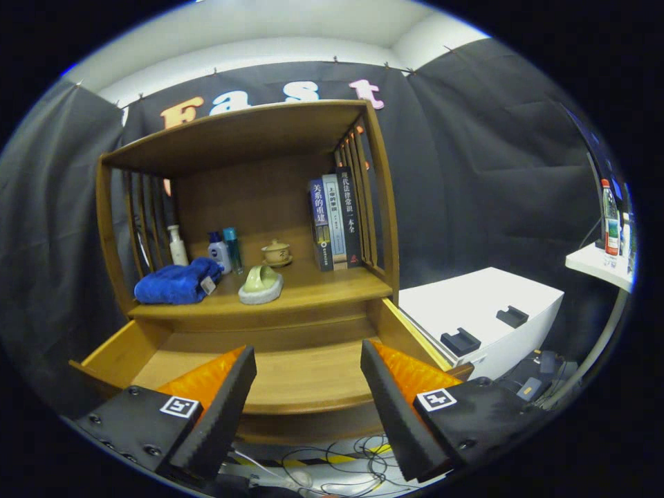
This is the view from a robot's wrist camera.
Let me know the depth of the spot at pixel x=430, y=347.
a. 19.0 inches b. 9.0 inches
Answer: b. 9.0 inches
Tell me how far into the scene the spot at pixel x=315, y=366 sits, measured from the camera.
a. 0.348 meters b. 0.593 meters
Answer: a. 0.348 meters
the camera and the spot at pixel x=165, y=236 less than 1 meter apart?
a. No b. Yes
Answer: b. Yes
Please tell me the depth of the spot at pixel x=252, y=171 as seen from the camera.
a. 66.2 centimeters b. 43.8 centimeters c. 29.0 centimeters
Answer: a. 66.2 centimeters
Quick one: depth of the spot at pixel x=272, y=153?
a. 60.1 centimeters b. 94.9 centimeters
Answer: a. 60.1 centimeters
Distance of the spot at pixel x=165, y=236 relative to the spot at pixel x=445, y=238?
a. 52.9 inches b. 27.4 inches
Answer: a. 52.9 inches
